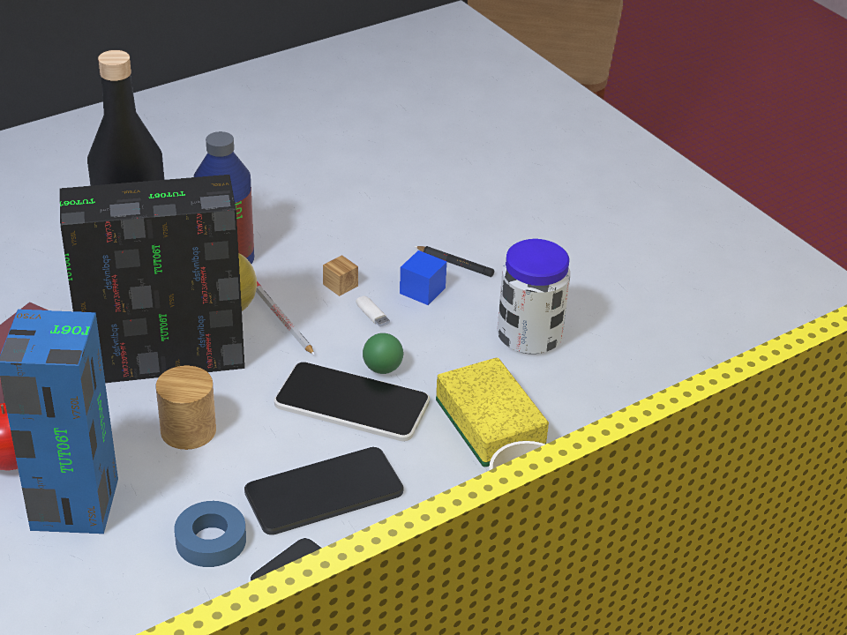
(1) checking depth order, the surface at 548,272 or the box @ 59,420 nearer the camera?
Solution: the box @ 59,420
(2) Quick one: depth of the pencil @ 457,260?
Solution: 1.69 m
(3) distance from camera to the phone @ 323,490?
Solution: 1.40 m
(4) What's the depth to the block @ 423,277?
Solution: 1.62 m
